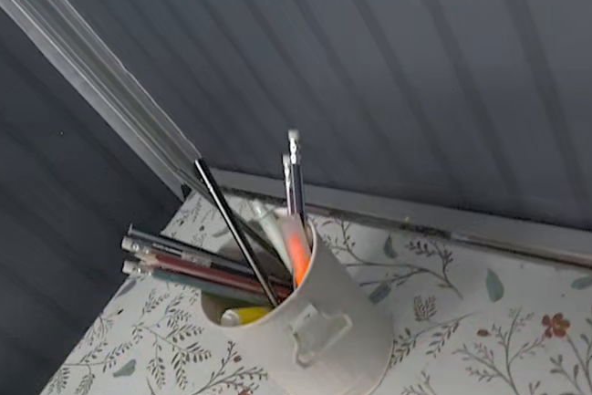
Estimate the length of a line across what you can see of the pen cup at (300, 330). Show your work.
True span ≈ 7.9 cm
Opposite edges: (260, 365), (356, 283)
Apparent span = sqrt((356 - 260)^2 + (365 - 283)^2) = 126 px
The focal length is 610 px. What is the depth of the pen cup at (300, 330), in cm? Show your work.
Depth = focal length * true span / apparent span = 610 * 7.9 / 126 = 38.2 cm
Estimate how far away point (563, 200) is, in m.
0.438
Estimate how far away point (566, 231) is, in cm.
44.6
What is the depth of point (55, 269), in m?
0.734
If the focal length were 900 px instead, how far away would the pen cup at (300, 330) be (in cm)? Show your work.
Depth = focal length * true span / apparent span = 900 * 7.9 / 126 = 56.4 cm
